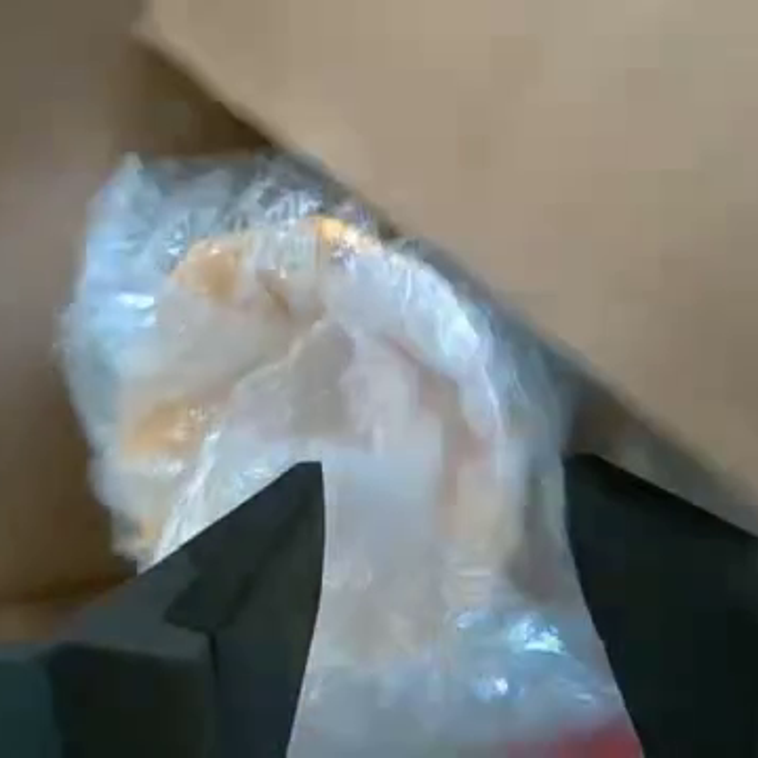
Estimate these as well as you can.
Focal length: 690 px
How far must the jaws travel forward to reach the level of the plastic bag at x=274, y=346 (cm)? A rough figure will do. 2 centimeters
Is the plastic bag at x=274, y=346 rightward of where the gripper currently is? No
